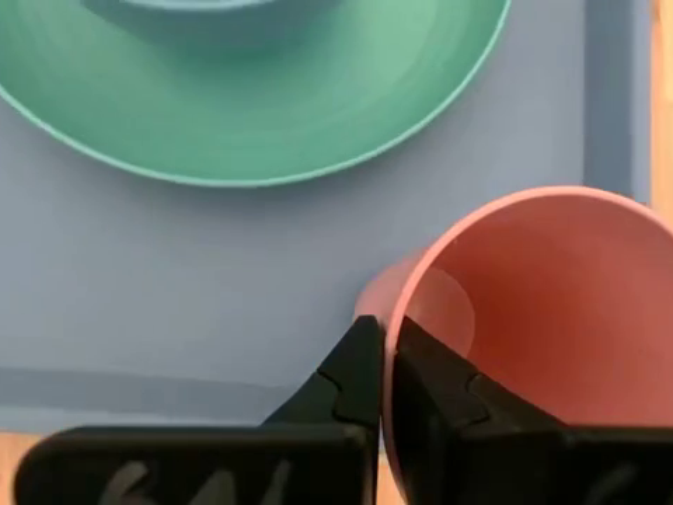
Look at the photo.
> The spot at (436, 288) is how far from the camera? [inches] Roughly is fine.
7 inches or so.
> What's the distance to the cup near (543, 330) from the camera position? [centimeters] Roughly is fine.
Depth: 15 centimeters.
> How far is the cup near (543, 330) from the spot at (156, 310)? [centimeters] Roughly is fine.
It comes to 15 centimeters.
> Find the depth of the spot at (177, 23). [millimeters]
The depth is 139 millimeters.
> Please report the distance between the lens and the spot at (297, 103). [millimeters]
Maybe 208 millimeters.
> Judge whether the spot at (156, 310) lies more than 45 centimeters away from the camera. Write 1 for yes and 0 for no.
0
